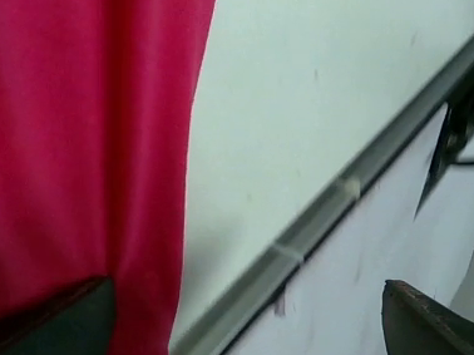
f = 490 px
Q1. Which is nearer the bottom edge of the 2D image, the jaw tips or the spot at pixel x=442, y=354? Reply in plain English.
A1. The spot at pixel x=442, y=354 is nearer the bottom of the 2D image than the jaw tips.

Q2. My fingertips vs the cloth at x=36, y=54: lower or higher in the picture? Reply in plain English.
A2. In the picture, the fingertips appear lower than the cloth at x=36, y=54.

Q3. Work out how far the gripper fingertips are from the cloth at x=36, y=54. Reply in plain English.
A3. The Euclidean distance from the gripper fingertips to the cloth is 83mm.

